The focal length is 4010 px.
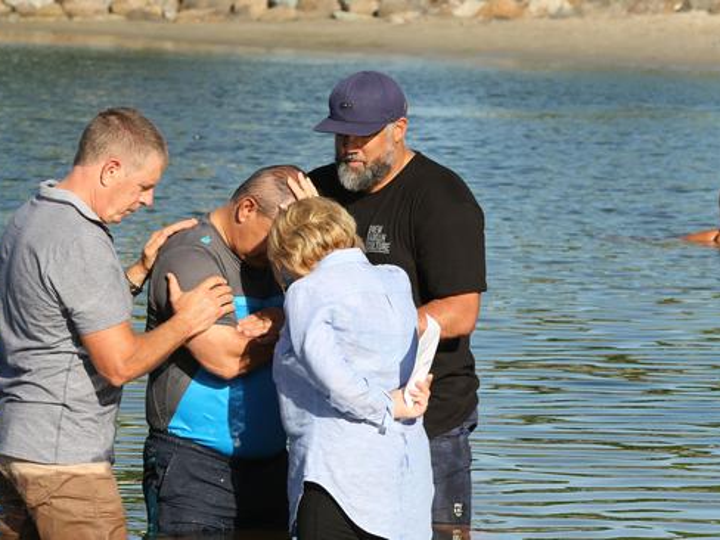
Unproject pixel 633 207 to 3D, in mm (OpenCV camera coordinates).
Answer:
(2547, -584, 37341)

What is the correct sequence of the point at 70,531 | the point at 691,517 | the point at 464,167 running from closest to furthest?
the point at 70,531 → the point at 691,517 → the point at 464,167

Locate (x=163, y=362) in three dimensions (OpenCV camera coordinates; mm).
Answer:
(-540, 253, 11008)

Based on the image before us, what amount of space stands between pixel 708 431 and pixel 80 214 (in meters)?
8.94

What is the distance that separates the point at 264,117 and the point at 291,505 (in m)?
44.1

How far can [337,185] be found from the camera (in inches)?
486

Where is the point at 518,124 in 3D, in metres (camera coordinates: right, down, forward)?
(2.14, -1.96, 54.09)

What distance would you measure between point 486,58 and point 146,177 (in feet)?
228

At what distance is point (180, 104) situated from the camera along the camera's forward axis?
5919 cm

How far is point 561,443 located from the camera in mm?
18343

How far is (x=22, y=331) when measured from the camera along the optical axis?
10.6 m

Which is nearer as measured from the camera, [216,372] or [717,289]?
[216,372]

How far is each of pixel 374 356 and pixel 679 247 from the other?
21485 millimetres

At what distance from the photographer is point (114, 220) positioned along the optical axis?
10.7 meters

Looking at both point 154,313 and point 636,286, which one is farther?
point 636,286

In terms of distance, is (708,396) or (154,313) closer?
(154,313)

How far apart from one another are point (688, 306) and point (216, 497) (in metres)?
14.9

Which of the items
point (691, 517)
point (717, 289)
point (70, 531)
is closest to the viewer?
point (70, 531)

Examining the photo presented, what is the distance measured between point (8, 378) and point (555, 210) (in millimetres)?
25981

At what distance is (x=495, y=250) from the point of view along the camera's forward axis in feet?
102

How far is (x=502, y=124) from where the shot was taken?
177ft

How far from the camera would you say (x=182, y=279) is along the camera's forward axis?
1128 centimetres

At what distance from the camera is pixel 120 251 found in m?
29.4
